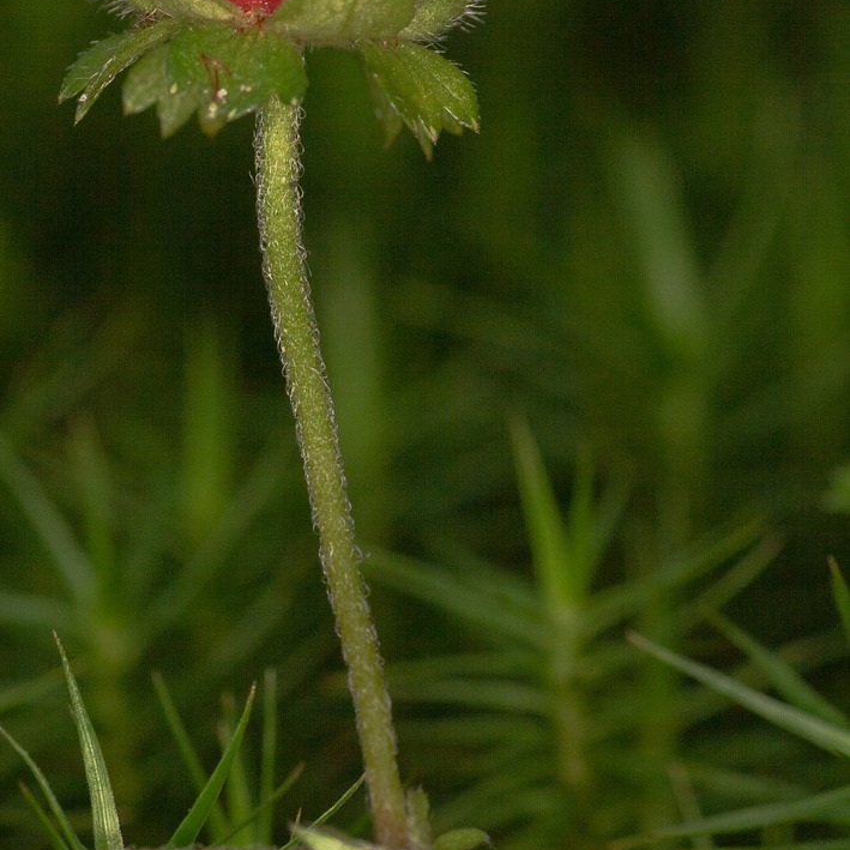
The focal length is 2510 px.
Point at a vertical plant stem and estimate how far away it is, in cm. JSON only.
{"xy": [325, 459], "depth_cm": 8.7}
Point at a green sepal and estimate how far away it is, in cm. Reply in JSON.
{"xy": [213, 77], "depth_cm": 8.5}
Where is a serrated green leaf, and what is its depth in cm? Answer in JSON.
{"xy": [98, 793], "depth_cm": 9.0}
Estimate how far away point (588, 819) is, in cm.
11.7
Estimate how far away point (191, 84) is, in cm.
8.6
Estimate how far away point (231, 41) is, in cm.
8.6
